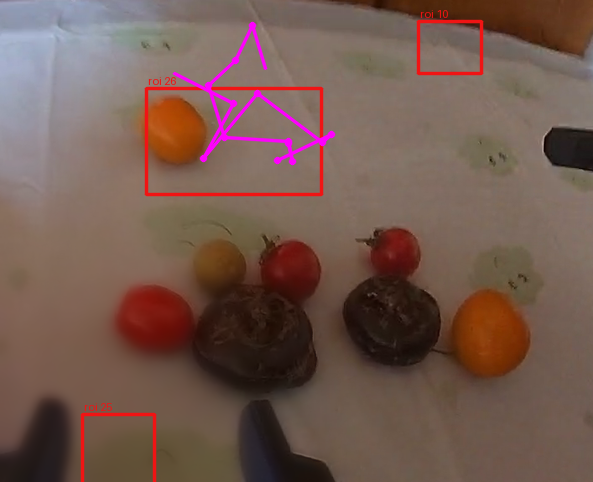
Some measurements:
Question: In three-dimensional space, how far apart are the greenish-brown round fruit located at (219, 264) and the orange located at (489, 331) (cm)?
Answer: 12.7 cm

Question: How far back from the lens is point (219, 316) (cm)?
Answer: 20.0 cm

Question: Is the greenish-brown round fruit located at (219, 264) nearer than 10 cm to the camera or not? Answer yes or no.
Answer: No

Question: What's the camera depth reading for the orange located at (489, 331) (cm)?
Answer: 22.4 cm

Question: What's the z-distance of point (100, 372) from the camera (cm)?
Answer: 19.0 cm

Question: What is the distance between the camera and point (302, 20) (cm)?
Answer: 44.2 cm

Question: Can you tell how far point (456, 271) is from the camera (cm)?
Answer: 28.9 cm

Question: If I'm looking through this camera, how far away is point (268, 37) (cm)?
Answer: 40.4 cm

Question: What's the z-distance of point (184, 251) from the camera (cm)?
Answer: 24.3 cm

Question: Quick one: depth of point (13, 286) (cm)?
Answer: 20.1 cm

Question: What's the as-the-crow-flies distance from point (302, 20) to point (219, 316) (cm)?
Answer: 33.6 cm

